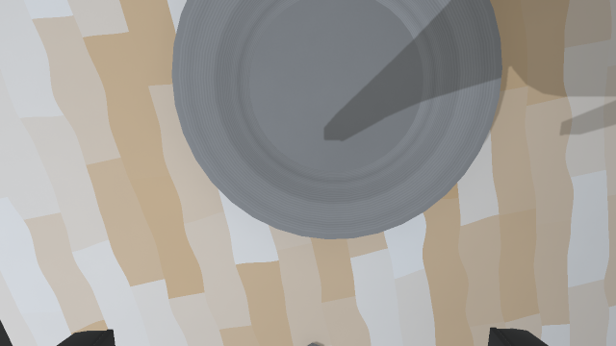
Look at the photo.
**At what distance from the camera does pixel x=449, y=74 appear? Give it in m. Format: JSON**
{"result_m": 0.184}

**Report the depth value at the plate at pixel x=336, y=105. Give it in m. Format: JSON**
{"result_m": 0.190}

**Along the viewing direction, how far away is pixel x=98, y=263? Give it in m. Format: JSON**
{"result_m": 0.210}

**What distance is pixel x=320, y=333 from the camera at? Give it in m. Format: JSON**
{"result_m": 0.229}

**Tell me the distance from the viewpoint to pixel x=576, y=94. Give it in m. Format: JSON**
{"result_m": 0.199}

